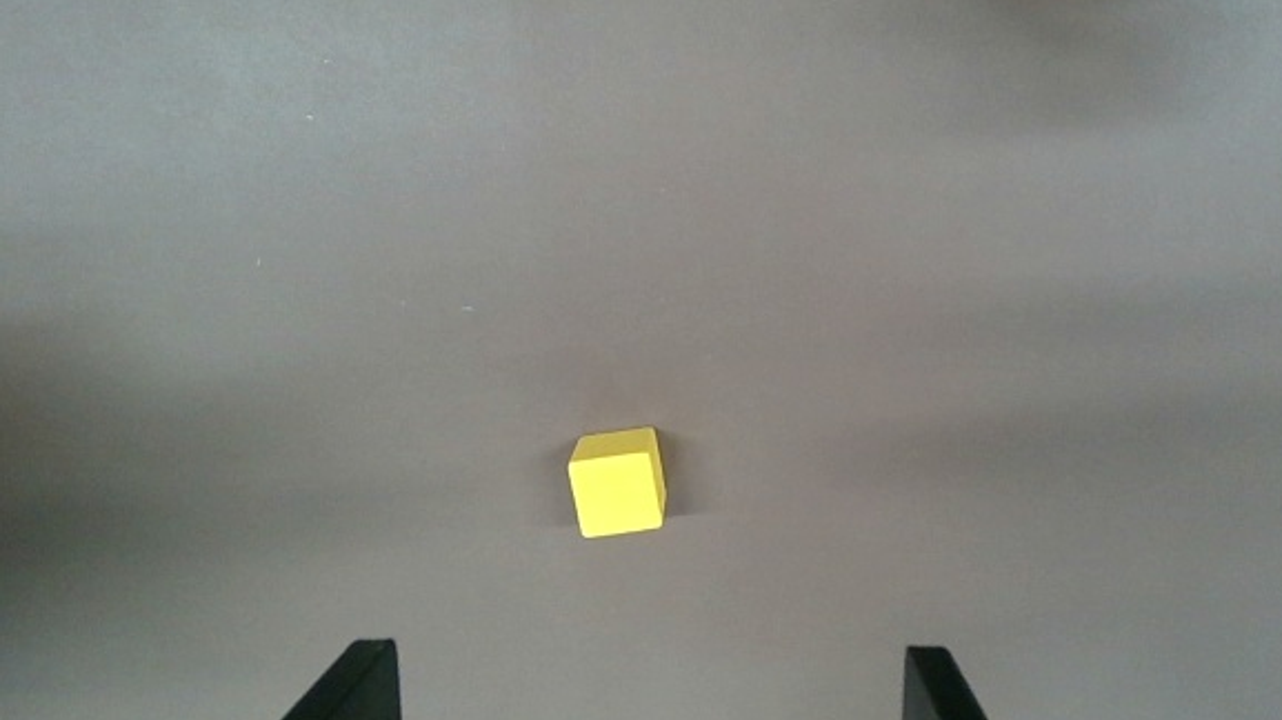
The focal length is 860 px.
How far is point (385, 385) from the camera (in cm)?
54.8
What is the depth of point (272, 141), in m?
0.511
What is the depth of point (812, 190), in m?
0.516
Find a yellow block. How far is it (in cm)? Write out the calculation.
Pixel: (614, 467)
Endpoints: (610, 434), (624, 533)
Size in the image = sqrt((624 - 610)^2 + (533 - 434)^2) = 100 px
True size ≈ 6.2 cm
Distance = focal length * true size / size in the image = 860 * 6.2 / 100 = 53.3 cm
